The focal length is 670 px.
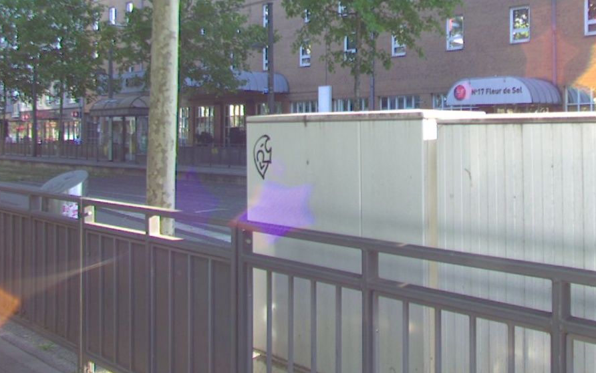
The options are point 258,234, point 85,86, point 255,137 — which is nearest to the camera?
point 255,137

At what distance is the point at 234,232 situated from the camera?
10.3 meters

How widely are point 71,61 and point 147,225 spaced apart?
32563mm

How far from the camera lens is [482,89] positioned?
96.4 feet

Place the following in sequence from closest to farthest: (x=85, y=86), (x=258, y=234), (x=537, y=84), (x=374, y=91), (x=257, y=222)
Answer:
(x=258, y=234) < (x=257, y=222) < (x=537, y=84) < (x=374, y=91) < (x=85, y=86)

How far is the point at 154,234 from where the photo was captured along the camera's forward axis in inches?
389

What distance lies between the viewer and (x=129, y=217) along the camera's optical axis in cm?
1163

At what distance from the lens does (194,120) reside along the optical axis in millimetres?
53031

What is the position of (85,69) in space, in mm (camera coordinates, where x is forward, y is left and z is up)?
(38362, 11887, 6401)

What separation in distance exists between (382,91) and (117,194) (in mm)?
21019

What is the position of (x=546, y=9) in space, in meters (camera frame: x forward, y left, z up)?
(29.69, -11.63, 8.02)

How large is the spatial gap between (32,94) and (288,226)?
36.7 meters

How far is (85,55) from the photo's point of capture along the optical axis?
1579 inches

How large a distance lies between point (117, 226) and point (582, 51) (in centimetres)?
2451

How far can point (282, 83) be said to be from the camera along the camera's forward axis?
4395 cm

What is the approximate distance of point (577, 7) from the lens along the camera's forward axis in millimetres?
28506

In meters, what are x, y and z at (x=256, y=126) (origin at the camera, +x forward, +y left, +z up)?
(3.08, 0.19, 0.27)

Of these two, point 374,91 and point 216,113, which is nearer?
point 374,91

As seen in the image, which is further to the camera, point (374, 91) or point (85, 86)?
point (85, 86)

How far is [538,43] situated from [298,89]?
682 inches

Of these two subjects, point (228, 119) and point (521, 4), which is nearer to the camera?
point (521, 4)

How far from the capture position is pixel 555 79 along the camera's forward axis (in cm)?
2944

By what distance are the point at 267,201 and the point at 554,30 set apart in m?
19.1
